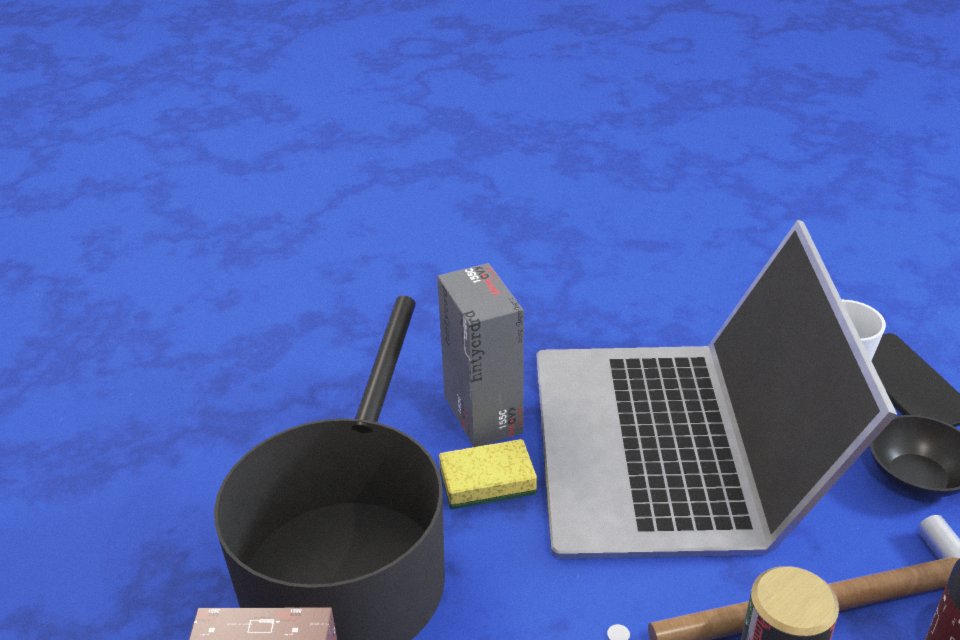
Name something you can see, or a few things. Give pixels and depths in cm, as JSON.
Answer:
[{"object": "box", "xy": [482, 353], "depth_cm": 103.6}, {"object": "bowl", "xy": [919, 455], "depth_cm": 107.8}]

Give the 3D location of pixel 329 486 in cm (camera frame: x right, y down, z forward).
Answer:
(-15.1, 16.7, 102.7)

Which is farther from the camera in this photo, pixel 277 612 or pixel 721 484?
pixel 721 484

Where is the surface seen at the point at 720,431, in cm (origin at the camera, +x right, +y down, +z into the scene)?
(25.8, 12.0, 110.2)

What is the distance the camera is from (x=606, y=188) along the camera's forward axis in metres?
1.548

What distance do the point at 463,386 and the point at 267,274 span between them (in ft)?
1.393

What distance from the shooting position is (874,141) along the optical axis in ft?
5.400

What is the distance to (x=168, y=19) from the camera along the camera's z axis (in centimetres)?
215.7

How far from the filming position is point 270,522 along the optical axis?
100.7cm

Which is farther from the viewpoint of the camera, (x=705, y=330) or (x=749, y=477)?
(x=705, y=330)

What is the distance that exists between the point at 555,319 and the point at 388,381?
33.3cm

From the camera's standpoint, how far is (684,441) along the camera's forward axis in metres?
1.091

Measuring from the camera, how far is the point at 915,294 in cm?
131.3

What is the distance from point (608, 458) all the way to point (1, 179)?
1105 mm

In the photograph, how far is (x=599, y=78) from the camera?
6.121 feet

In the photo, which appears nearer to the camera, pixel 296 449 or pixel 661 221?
pixel 296 449

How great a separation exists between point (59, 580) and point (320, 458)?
272 mm

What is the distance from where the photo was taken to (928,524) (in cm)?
97.8
